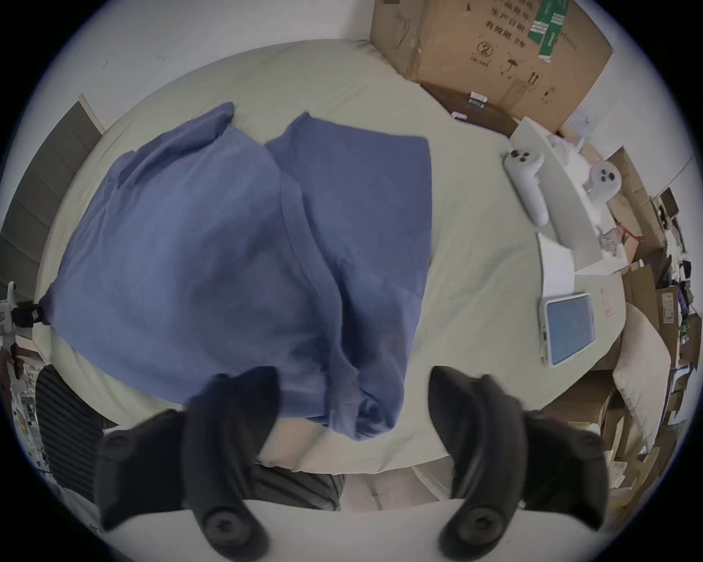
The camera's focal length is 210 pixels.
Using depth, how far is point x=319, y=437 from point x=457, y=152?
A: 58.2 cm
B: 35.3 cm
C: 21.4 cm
B
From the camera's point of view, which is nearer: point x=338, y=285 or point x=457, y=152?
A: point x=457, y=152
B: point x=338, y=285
B
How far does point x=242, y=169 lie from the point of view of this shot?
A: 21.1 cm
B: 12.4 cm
A
